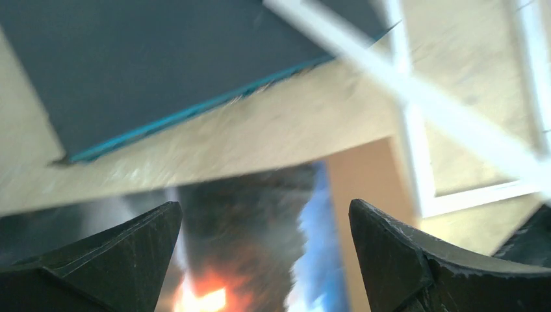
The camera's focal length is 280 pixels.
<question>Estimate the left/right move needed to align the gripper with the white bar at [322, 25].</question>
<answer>right 6.6 cm</answer>
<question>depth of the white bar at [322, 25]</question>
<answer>37.7 cm</answer>
